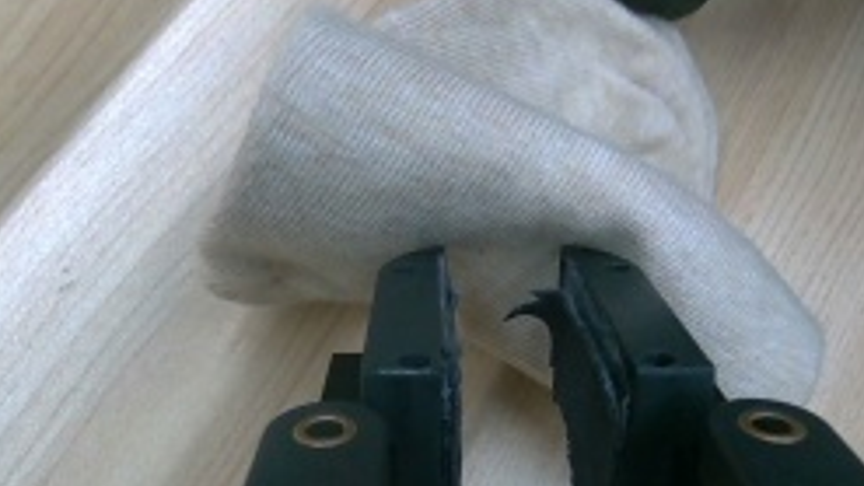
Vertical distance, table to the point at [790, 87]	0.000 m
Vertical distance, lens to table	0.133 m
